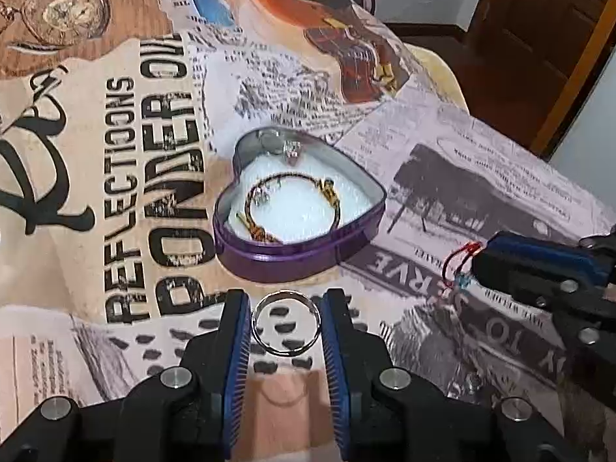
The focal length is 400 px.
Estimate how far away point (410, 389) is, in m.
0.075
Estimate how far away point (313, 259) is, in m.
0.220
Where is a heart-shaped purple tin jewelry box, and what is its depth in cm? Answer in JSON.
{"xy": [255, 262], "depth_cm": 21.3}
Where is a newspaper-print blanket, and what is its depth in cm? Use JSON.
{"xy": [71, 118], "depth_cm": 26.9}
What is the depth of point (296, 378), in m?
0.182
